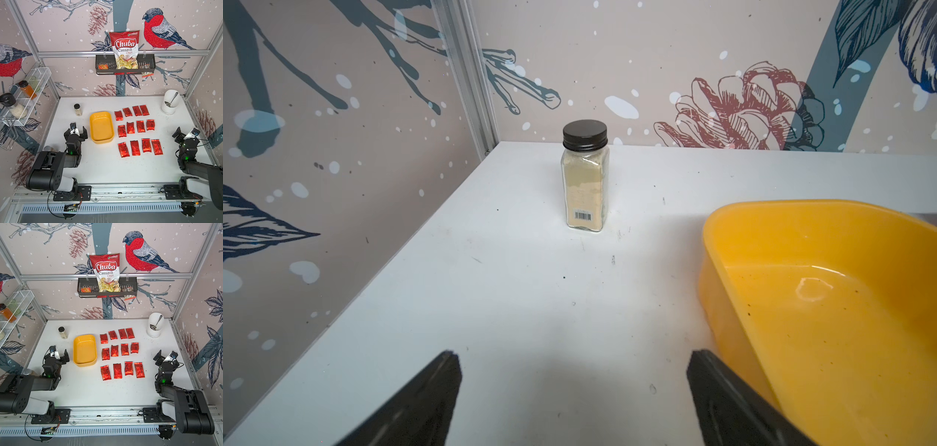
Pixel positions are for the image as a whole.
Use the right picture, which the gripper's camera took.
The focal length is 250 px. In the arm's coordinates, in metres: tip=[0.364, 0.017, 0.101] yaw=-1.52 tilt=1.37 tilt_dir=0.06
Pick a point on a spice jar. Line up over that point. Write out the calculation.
Spice jar: pixel (585, 182)
Spot straight below the gripper: (584, 433)
Error right in the image ≈ 0.009 m
Error up in the image ≈ 0.167 m
Image right, in the arm's axes = (cos(yaw), sin(yaw)) = (cos(-1.52), sin(-1.52)) = (0.051, -0.999)
Image up, in the arm's axes = (-sin(yaw), cos(yaw)) = (0.999, 0.051)
Move = error right · image right + error up · image up = 0.009 · (0.051, -0.999) + 0.167 · (0.999, 0.051) = (0.167, 0.000) m
Target = tip + move = (0.364, 0.017) + (0.167, 0.000) = (0.531, 0.017) m
Length of the move = √(0.167² + 0.000²) = 0.167 m
Lined up to begin with (within 0.02 m)? 0.167 ≥ 0.02, so no
